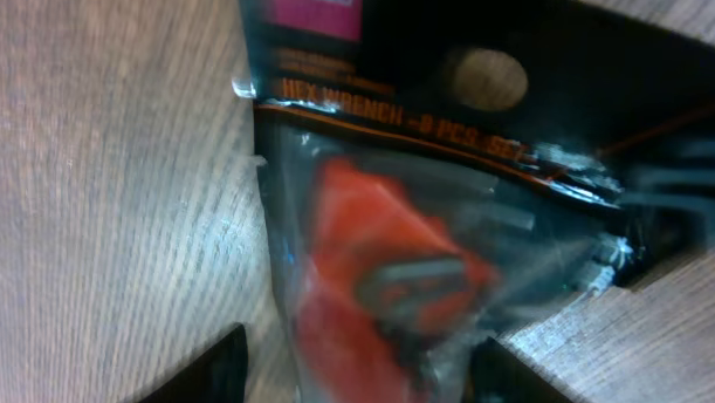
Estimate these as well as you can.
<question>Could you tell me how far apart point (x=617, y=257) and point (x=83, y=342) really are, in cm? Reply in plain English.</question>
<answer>Point (x=617, y=257) and point (x=83, y=342) are 16.3 cm apart.</answer>
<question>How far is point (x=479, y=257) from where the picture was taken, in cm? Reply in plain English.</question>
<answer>Seen from the camera, point (x=479, y=257) lies at a depth of 8.1 cm.</answer>
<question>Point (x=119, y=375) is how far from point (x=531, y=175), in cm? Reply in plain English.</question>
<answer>The real-world distance between point (x=531, y=175) and point (x=119, y=375) is approximately 15.3 cm.</answer>
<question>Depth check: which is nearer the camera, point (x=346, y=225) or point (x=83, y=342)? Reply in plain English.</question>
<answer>Checking point (x=346, y=225) against point (x=83, y=342), the one with less depth is point (x=346, y=225).</answer>
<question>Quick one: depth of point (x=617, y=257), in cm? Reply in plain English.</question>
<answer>Point (x=617, y=257) sits 7.7 cm from the camera.</answer>
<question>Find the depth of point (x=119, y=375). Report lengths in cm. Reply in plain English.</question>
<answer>The distance between the lens and point (x=119, y=375) is 13.7 cm.</answer>
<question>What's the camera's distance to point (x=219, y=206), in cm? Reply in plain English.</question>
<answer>In this image, the depth of point (x=219, y=206) is roughly 9.3 cm.</answer>
